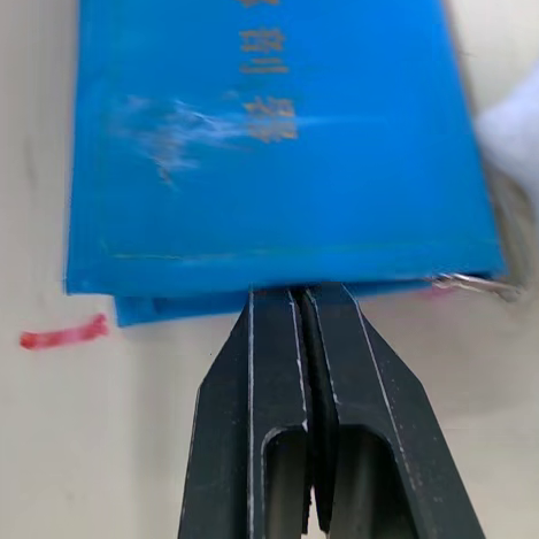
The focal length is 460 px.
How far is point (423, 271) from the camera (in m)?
0.09
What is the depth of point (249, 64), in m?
0.11
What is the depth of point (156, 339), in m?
0.10
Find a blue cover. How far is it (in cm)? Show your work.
Location: (275, 136)
Edge pixels: (76, 155), (477, 155)
Size in the image = 477 − 76 = 401 px
Actual size ≈ 9.1 cm
Depth = focal length × actual size / size in the image = 460 × 9.1 / 401 = 10.4 cm
